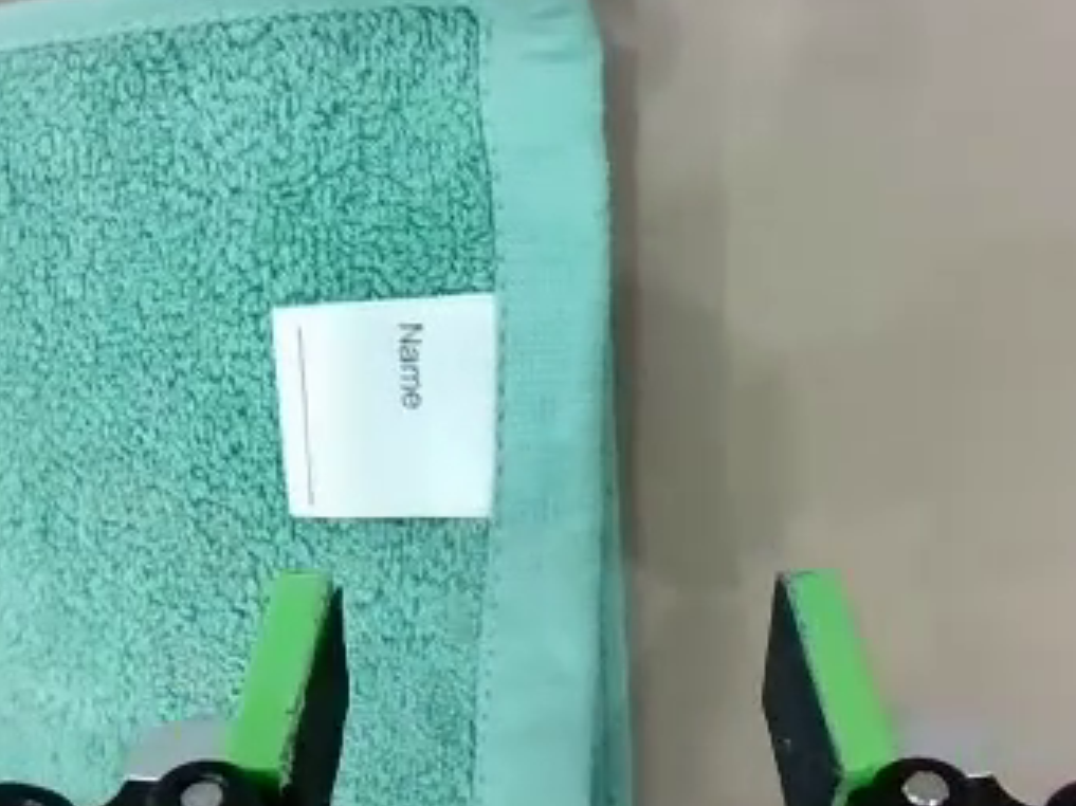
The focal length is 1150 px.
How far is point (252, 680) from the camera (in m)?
0.115
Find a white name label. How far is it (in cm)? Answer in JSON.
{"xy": [391, 407], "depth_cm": 16.7}
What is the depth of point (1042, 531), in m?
0.160
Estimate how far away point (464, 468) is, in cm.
16.7
